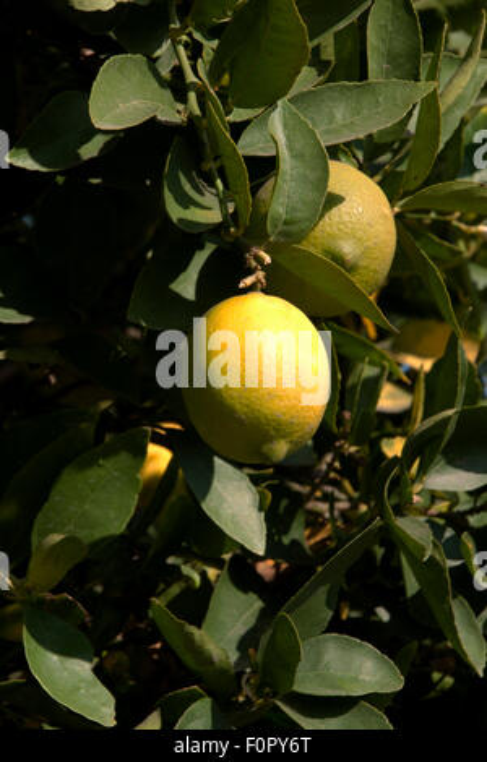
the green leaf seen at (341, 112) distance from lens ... 72 cm
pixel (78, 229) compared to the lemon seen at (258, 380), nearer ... The lemon seen at (258, 380)
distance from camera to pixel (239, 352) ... 67 cm
